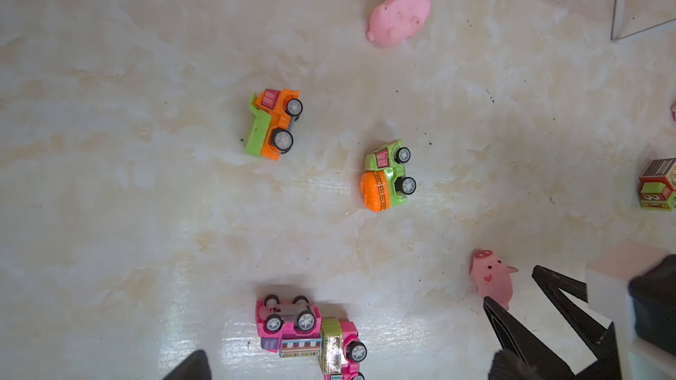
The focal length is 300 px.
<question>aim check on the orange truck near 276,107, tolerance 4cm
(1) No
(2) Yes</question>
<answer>(1) No</answer>
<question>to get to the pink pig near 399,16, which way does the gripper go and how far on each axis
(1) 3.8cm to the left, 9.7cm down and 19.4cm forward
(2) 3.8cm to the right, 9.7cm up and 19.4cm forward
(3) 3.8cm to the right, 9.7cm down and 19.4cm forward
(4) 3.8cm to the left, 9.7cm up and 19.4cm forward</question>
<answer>(2) 3.8cm to the right, 9.7cm up and 19.4cm forward</answer>
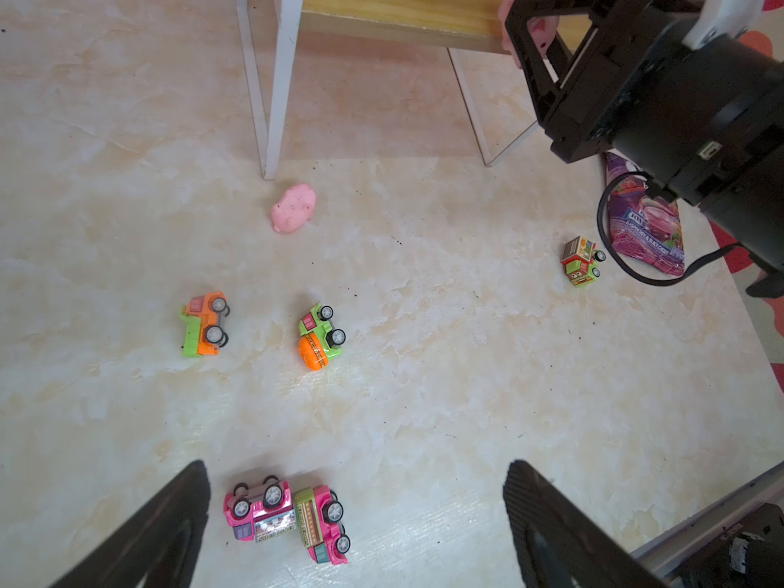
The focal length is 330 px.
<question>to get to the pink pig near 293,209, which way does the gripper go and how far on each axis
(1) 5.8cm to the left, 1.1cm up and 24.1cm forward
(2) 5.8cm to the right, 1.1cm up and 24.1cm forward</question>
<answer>(1) 5.8cm to the left, 1.1cm up and 24.1cm forward</answer>
